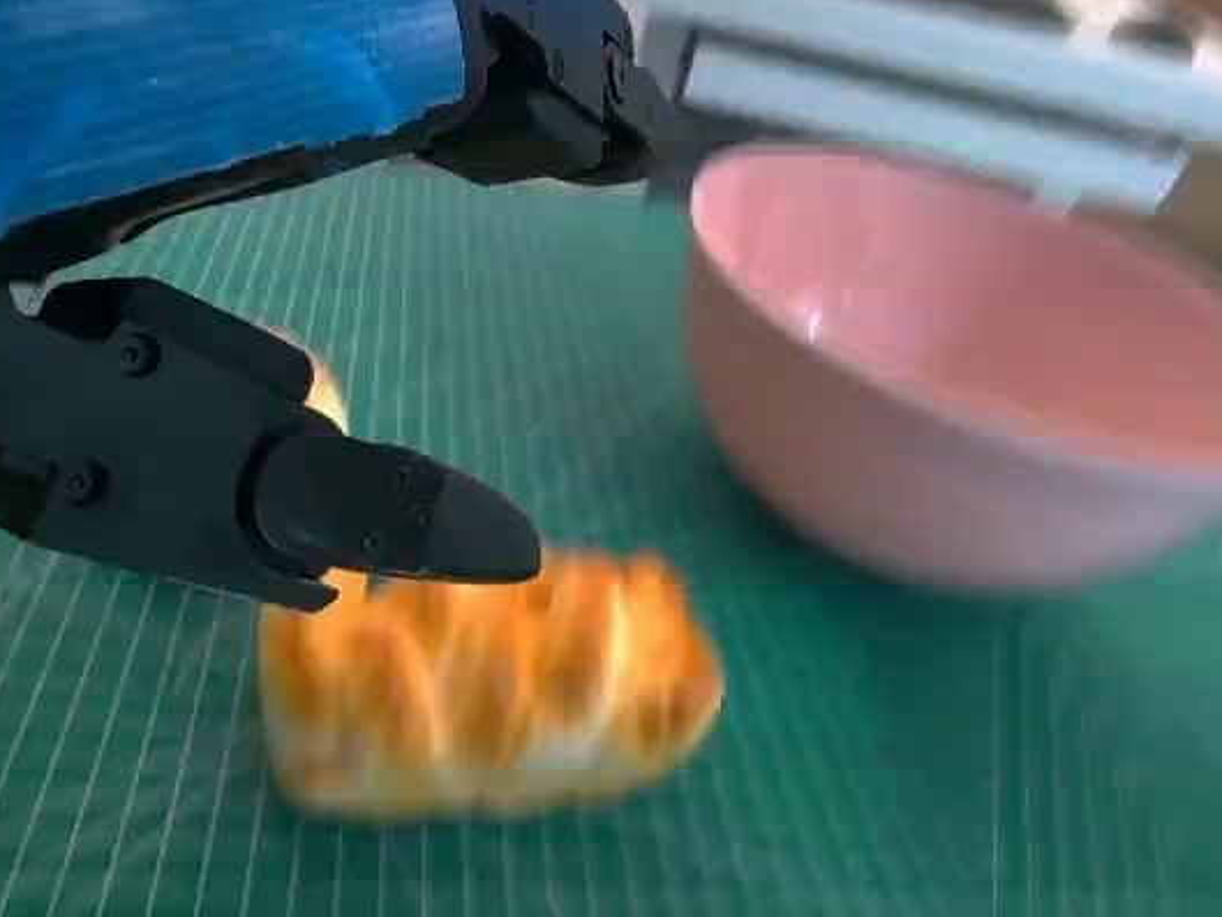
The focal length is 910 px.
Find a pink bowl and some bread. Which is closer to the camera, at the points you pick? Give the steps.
Pink bowl: pixel (902, 414), depth ≈ 23.7 cm
Bread: pixel (421, 698), depth ≈ 18.2 cm
Compare the depths: 18.2 < 23.7
Answer: bread
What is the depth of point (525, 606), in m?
0.199
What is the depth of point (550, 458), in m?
0.321
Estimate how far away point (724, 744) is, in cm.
23.7
